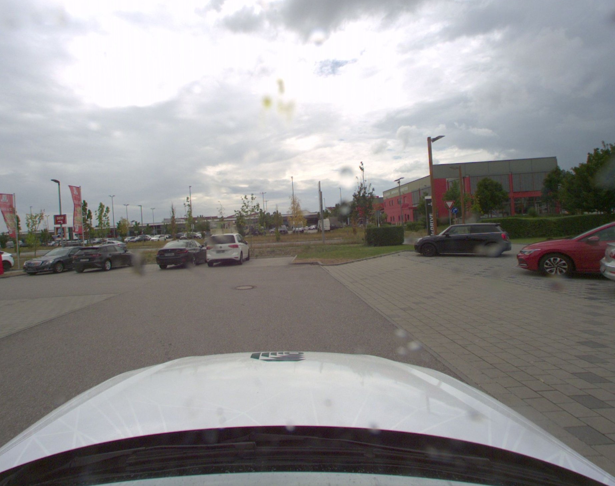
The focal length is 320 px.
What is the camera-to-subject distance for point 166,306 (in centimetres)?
674

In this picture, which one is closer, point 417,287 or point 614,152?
point 417,287

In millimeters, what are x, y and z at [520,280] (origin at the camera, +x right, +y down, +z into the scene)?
(5216, 906, 8759)

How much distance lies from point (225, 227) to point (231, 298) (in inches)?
2248

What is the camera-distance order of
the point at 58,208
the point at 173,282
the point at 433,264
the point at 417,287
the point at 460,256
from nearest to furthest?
1. the point at 417,287
2. the point at 173,282
3. the point at 433,264
4. the point at 460,256
5. the point at 58,208

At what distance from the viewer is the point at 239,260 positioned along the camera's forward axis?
16.3 m

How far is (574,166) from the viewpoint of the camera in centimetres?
2773

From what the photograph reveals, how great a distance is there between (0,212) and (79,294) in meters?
27.0

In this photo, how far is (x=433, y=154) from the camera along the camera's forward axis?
18.1m

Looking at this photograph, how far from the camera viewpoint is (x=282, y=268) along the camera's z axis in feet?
44.1

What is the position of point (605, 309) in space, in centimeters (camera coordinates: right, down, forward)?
(479, 106, 590)

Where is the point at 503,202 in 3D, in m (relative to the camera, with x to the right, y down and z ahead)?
(30.75, -6.53, 55.12)

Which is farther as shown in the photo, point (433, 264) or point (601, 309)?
point (433, 264)

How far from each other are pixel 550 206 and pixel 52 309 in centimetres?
7830

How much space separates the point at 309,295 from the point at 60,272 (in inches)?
651

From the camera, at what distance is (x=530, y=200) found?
6535cm

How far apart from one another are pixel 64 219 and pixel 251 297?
2018 centimetres

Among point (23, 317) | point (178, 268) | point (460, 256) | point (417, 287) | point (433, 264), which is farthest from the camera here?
point (178, 268)

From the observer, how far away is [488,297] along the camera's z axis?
702 cm

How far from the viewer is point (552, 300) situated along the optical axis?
261 inches

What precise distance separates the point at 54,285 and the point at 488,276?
47.6ft

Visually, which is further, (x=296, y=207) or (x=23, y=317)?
(x=296, y=207)

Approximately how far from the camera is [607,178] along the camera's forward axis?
25.4m
